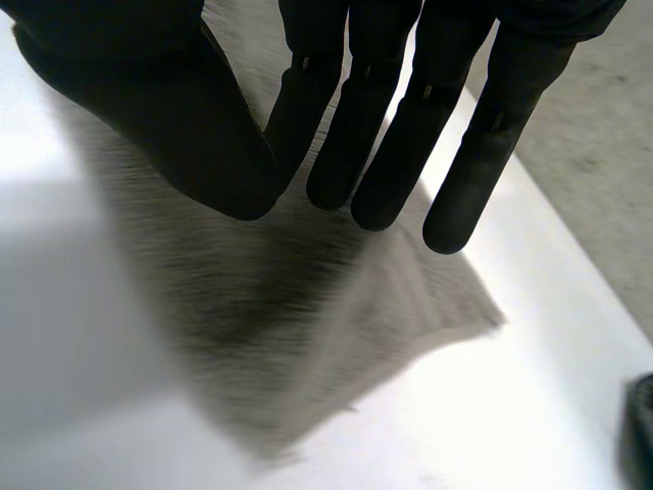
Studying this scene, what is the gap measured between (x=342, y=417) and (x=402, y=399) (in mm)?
37

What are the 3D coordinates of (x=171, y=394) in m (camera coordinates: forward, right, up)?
(0.113, -0.043, -0.043)

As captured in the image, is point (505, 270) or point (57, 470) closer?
point (57, 470)

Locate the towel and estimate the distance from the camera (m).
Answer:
(388, 305), 0.199 m

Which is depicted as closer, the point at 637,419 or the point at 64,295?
the point at 64,295

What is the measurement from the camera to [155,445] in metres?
0.103

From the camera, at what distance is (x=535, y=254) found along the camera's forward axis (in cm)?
41.2

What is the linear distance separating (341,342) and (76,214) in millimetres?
106

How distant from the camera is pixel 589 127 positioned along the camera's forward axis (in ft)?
1.936

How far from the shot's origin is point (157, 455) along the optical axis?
0.336 ft

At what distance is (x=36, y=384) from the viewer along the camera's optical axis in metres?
0.096

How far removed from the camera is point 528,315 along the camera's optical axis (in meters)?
0.310

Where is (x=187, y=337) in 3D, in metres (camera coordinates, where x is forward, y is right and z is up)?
(0.125, -0.042, -0.030)

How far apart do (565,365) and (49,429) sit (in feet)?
1.098

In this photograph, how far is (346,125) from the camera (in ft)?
0.437

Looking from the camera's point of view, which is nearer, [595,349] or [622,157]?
[595,349]

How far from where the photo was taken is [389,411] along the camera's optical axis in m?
0.162

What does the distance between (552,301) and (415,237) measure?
0.201 m
